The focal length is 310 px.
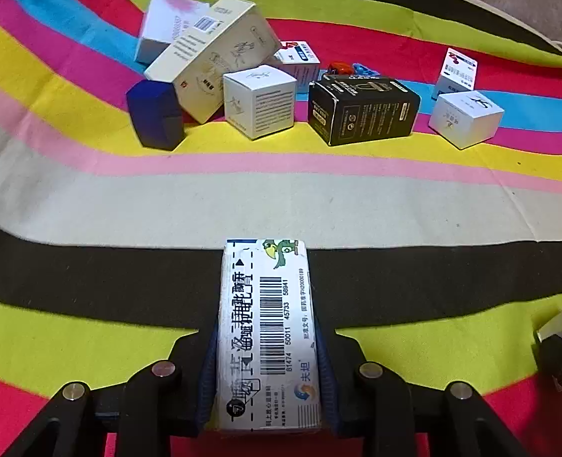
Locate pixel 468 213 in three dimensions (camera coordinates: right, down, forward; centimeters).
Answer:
(12.6, -0.9, 17.8)

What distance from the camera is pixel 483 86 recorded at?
1.007ft

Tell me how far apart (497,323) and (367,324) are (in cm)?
7.5

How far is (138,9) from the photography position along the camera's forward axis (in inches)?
9.91

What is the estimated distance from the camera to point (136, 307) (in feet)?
0.42

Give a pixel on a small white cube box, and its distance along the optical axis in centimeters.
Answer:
(260, 100), 19.7 centimeters

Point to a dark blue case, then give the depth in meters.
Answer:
(156,113), 0.179 meters

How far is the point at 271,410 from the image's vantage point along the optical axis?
7.9cm

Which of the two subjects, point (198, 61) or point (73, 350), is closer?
point (73, 350)

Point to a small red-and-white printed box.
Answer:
(456, 73)

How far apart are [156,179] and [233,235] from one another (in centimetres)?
7.1

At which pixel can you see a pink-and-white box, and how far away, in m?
(165,26), 0.225 m

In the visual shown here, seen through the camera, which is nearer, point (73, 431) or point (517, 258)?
point (73, 431)

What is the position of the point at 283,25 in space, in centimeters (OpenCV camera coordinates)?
(0.6, -23.1, 29.6)

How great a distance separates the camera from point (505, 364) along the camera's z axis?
0.11 meters

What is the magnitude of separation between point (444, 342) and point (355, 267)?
0.191 ft

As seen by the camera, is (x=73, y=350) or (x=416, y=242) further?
(x=416, y=242)

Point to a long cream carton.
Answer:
[215,56]

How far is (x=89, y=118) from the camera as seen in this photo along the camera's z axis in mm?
193

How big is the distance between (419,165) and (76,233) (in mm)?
235

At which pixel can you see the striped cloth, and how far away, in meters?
[19, 194], 0.143 meters

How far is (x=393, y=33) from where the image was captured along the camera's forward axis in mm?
302

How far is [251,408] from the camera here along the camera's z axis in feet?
0.26
